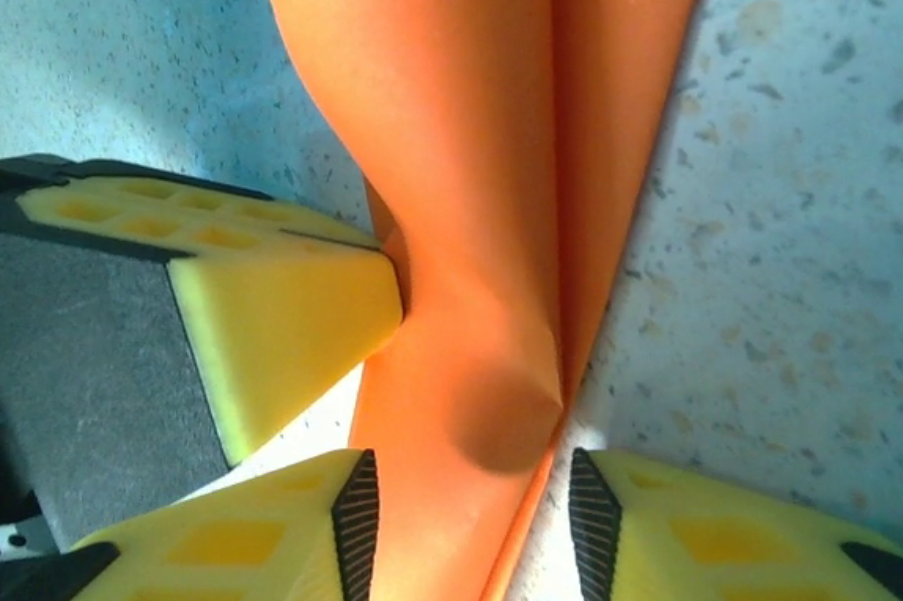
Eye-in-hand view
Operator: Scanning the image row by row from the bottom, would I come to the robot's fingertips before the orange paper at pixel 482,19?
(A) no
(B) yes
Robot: (B) yes
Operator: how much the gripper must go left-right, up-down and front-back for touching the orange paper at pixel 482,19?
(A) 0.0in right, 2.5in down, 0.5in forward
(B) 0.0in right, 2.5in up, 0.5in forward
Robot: (B) 0.0in right, 2.5in up, 0.5in forward
